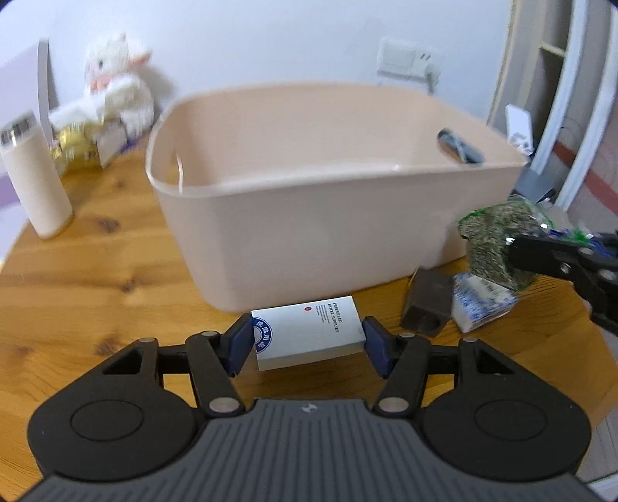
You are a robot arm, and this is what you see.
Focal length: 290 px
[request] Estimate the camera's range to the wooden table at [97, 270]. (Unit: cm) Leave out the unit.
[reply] 22.5
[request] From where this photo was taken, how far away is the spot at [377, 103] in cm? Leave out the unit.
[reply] 31.3
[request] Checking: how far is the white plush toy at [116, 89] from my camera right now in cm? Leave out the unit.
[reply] 36.6
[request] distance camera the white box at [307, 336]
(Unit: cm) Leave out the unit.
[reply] 13.8
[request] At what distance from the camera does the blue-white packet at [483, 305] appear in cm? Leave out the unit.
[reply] 19.6
